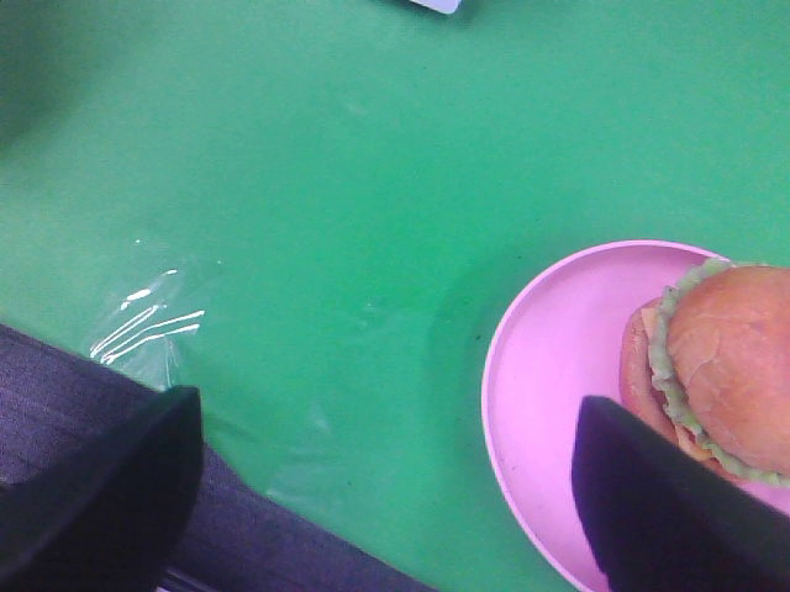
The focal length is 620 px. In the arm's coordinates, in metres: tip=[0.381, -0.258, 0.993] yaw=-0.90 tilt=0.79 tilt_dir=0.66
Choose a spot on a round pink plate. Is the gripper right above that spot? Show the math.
Round pink plate: at (556, 370)
Spot straight below the gripper: (378, 509)
Error right in the picture ≈ 0.103 m
Error up in the picture ≈ 0.075 m
Picture right, in the arm's axes = (cos(yaw), sin(yaw)) = (cos(-0.90), sin(-0.90)) = (0.622, -0.783)
Picture up, in the arm's axes = (-sin(yaw), cos(yaw)) = (0.783, 0.622)
Move = error right × picture right + error up × picture up = 0.103 × (0.622, -0.783) + 0.075 × (0.783, 0.622) = (0.123, -0.034) m
New position = tip + move = (0.381, -0.258) + (0.123, -0.034) = (0.504, -0.292) m
Length of the move = √(0.123² + (-0.034)²) = 0.128 m
Lined up (within 0.02 m)? 0.128 ≥ 0.02, so no
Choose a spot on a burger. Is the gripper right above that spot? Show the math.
Burger: at (727, 365)
Spot straight below the gripper: (378, 509)
Error right in the picture ≈ 0.153 m
Error up in the picture ≈ 0.055 m
Picture right, in the arm's axes = (cos(yaw), sin(yaw)) = (cos(-0.90), sin(-0.90)) = (0.622, -0.783)
Picture up, in the arm's axes = (-sin(yaw), cos(yaw)) = (0.783, 0.622)
Move = error right × picture right + error up × picture up = 0.153 × (0.622, -0.783) + 0.055 × (0.783, 0.622) = (0.138, -0.086) m
New position = tip + move = (0.381, -0.258) + (0.138, -0.086) = (0.519, -0.344) m
Length of the move = √(0.138² + (-0.086)²) = 0.163 m
Lined up (within 0.02 m)? 0.163 ≥ 0.02, so no
